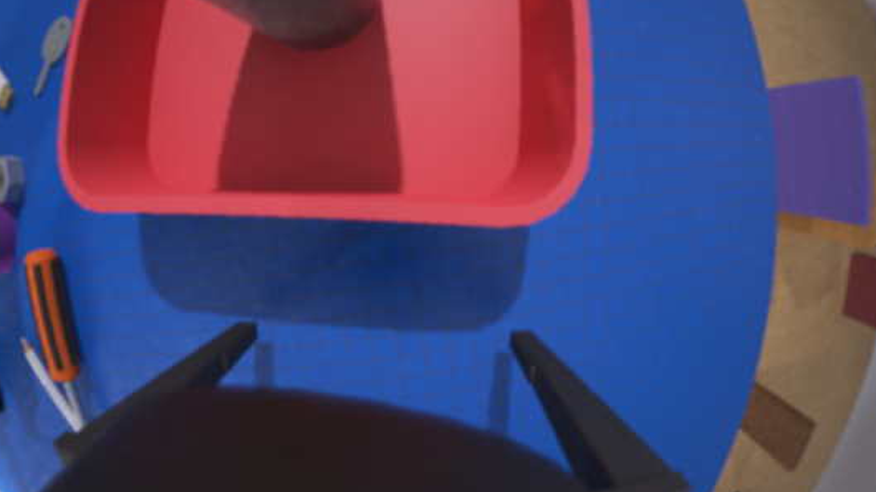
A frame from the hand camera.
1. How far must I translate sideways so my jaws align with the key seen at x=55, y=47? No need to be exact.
19 centimetres left
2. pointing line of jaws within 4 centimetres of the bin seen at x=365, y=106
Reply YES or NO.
NO
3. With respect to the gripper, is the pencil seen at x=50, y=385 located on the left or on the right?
Left
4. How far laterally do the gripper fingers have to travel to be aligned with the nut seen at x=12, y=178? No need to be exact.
22 centimetres left
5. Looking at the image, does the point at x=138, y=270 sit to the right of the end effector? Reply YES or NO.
NO
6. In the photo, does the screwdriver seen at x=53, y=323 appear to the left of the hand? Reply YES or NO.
YES
